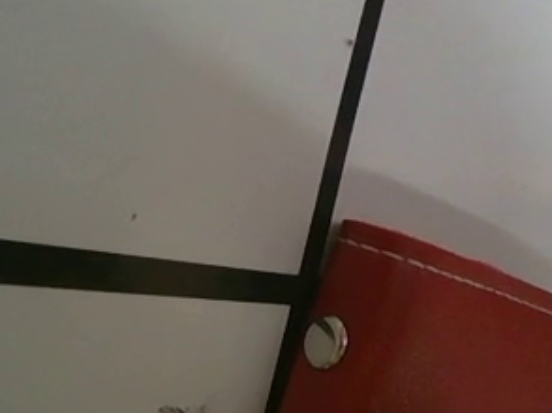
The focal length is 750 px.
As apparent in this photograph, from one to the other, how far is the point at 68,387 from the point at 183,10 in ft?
0.129

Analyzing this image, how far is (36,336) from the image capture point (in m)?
0.073

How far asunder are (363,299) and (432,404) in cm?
2.1

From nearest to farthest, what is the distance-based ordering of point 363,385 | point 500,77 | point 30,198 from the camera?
point 30,198
point 363,385
point 500,77

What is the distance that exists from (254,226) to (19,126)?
0.103 feet

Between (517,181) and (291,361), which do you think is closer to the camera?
(291,361)

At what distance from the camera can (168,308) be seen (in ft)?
0.273

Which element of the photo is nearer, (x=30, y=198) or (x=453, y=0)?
(x=30, y=198)

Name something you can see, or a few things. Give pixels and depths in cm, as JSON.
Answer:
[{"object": "metal snap stud", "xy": [325, 340], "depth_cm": 9.6}, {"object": "dark-red card holder", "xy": [464, 342], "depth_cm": 10.4}]

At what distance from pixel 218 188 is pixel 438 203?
4.7 centimetres

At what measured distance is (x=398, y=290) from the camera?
9.5cm

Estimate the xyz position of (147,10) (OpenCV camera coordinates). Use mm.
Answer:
(-12, -19, 74)

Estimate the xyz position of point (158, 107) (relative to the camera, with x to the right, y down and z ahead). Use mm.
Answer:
(-12, -10, 78)

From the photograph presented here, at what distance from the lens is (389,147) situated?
4.20 inches

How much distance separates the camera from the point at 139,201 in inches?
3.07

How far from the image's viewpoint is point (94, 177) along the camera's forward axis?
0.242 ft

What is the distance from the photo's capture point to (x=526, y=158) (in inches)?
5.46

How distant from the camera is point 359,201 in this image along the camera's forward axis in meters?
0.104
